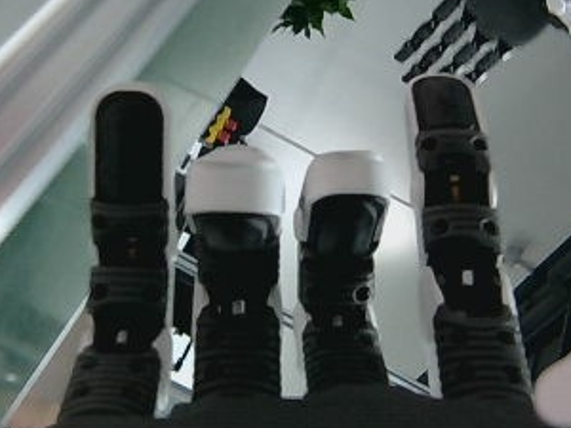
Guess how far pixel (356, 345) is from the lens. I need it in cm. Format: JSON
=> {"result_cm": 20.2}
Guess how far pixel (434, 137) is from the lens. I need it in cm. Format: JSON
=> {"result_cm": 19.9}
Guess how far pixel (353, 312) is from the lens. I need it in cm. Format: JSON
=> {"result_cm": 20.6}
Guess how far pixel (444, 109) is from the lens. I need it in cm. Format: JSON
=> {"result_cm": 20.1}
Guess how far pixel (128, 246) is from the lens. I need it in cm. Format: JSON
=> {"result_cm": 18.6}
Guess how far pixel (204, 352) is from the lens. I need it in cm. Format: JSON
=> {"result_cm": 18.8}
